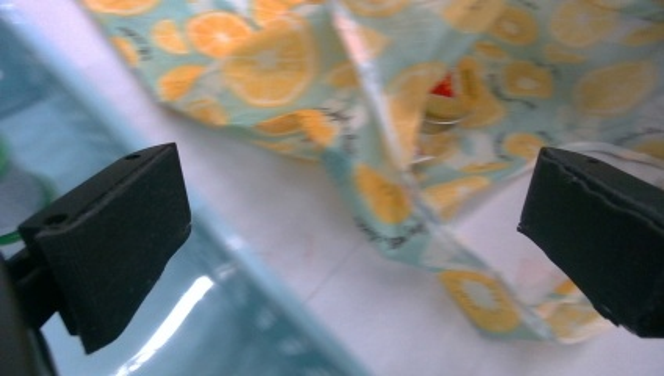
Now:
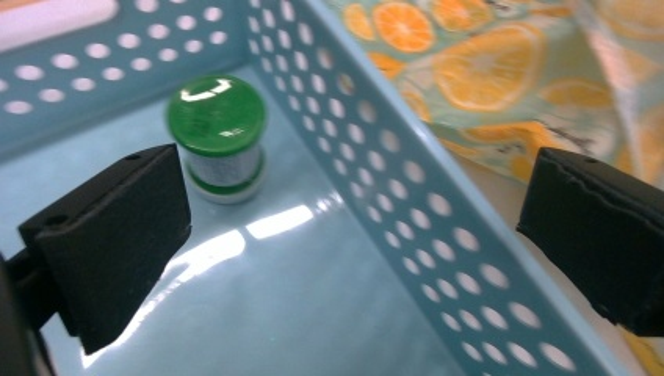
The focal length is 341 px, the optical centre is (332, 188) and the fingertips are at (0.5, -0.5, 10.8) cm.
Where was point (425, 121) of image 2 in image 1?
[222, 124]
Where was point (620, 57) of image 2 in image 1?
[359, 34]
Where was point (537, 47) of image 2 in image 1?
[307, 36]
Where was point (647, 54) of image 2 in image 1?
[378, 28]
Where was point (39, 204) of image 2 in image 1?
out of view
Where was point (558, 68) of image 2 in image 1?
[328, 52]
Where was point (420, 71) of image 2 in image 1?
[208, 76]
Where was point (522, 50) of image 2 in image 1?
[294, 41]
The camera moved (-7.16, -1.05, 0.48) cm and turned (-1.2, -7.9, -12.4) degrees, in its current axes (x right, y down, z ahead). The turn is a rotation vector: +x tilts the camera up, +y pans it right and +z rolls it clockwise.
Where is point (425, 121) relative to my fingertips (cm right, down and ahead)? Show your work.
In image 1: (222, 124)
Lens distortion: small
Without the rotation = (222, 124) rotated by (1.2, 7.9, 12.4) degrees = (288, 102)
Shift in x = 288 - 425 = -137 px
Pixels from centre = 288 - 332 = -44 px
Depth = (focal length * move right - pixels from centre * move ahead) / shift = (341 * (-7.16) - (-44) * 0.48) / (-137) = (-2441.56 - (-21.12)) / (-137) = -2420.44 / (-137) = 17.7 cm
Right of the camera = (x - centre x) * depth / focal length = (425 - 332) * 17.7 / 341 = 4.8 cm
Down from the camera = (y - centre y) * depth / focal length = (121 - 188) * 17.7 / 341 = -3.5 cm
Offset = (right, down, depth) - fingertips = (4.8, -3.5, 17.7) - (0.5, -0.5, 10.8) = (4.3, -3.0, 6.9) cm
Would the fingertips close on that exact spot? no
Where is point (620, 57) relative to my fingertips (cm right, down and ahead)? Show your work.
In image 1: (359, 34)
Lens distortion: small
Without the rotation = (359, 34) rotated by (1.2, 7.9, 12.4) degrees = (442, 36)
Shift in x = 442 - 620 = -178 px
Pixels from centre = 442 - 332 = 110 px
Depth = (focal length * move right - pixels from centre * move ahead) / shift = (341 * (-7.16) - 110 * 0.48) / (-178) = (-2441.56 - 52.8) / (-178) = -2494.36 / (-178) = 14.0 cm
Right of the camera ≈ 12.0 cm
Down from the camera ≈ -5.4 cm
Offset = (right, down, depth) - fingertips = (12.0, -5.4, 14.0) - (0.5, -0.5, 10.8) = (11.5, -4.9, 3.2) cm
Would the fingertips close on that exact spot? no
